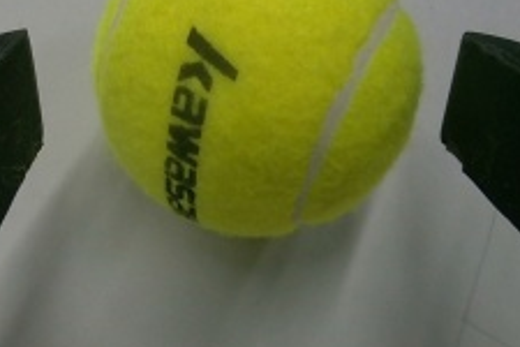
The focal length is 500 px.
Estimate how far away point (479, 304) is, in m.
0.12
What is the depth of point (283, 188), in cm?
8.3
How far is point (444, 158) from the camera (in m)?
0.14
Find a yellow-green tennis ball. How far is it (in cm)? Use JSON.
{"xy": [260, 54], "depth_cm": 7.6}
